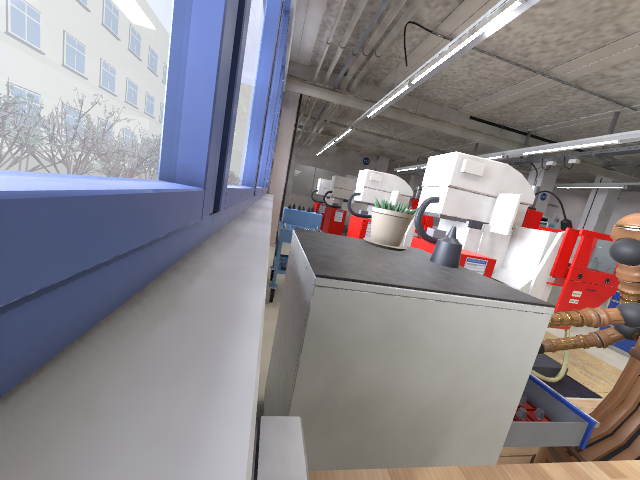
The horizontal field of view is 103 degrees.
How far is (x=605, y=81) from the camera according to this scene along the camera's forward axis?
11.512ft

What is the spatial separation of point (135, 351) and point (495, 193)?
2.820 meters

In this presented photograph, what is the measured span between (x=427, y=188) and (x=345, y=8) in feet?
8.255

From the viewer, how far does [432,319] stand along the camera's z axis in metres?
0.701

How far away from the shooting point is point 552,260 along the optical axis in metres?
2.173

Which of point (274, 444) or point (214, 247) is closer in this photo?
point (274, 444)

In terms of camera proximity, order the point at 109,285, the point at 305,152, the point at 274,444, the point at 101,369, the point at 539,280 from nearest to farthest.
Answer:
the point at 101,369 < the point at 109,285 < the point at 274,444 < the point at 539,280 < the point at 305,152

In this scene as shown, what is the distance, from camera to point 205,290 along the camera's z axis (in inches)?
12.78

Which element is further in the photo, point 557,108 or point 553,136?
point 553,136

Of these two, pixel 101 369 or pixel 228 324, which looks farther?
pixel 228 324

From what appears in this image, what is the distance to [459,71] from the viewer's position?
394.2 cm

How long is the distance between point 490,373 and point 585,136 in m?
7.305

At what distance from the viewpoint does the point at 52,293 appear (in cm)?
16.4

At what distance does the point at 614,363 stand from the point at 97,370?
4690 millimetres

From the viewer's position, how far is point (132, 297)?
274 millimetres

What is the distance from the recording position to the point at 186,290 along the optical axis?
31.5cm

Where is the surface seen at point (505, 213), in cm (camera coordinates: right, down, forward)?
(164.9, -23.6, 225.3)

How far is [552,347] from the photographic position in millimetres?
1406

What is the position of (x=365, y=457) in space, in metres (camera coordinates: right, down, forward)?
(0.136, 0.651, 0.758)

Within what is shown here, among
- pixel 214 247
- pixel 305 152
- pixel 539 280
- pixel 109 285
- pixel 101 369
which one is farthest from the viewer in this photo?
pixel 305 152

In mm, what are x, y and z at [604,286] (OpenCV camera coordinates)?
(2534, 414, 2258)

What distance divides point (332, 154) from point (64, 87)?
13420 mm

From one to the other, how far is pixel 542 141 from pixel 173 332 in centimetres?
795.2
